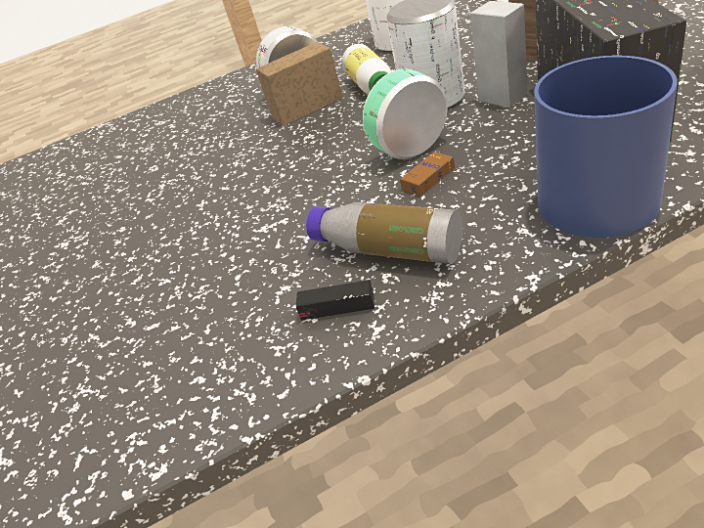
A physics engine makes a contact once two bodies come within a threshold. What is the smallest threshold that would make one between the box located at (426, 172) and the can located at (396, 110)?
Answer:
0.021 meters
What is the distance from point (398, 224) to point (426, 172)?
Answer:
0.116 meters
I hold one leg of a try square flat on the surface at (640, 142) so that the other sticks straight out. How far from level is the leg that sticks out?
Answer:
0 degrees
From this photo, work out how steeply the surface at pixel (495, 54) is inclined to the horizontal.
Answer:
90 degrees
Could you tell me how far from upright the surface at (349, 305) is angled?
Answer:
0 degrees
